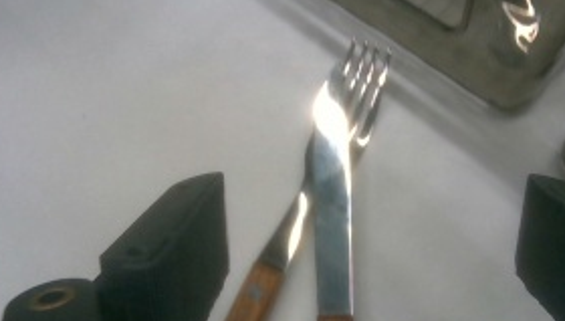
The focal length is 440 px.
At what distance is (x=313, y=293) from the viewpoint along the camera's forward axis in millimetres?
172

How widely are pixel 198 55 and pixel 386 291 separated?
14.8 cm

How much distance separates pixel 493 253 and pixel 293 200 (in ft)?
0.27

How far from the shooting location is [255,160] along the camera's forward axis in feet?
0.66

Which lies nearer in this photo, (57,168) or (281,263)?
(281,263)

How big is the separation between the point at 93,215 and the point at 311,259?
10.2 centimetres

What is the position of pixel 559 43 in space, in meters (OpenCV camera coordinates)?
(0.092, -0.039, 0.137)

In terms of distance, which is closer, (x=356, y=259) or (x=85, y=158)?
(x=356, y=259)

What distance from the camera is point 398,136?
190 millimetres

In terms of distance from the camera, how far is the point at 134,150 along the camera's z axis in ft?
0.71

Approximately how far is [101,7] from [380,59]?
16.0cm

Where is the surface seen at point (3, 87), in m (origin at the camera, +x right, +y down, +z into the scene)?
(-0.146, -0.038, 0.250)

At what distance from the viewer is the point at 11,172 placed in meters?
0.23

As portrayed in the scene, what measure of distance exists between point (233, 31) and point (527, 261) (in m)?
0.19

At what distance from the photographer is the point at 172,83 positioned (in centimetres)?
22.7

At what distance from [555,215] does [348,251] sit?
0.10 m

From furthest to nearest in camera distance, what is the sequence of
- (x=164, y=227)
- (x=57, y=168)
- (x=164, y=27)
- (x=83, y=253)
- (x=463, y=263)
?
(x=164, y=27) → (x=57, y=168) → (x=83, y=253) → (x=463, y=263) → (x=164, y=227)

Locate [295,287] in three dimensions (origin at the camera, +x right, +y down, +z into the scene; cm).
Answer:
(0.6, 5.1, 17.4)

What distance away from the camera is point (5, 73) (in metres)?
0.25

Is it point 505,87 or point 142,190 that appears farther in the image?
point 142,190

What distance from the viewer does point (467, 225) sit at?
168 millimetres

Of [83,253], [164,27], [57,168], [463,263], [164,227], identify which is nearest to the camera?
[164,227]

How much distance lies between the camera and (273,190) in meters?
0.19
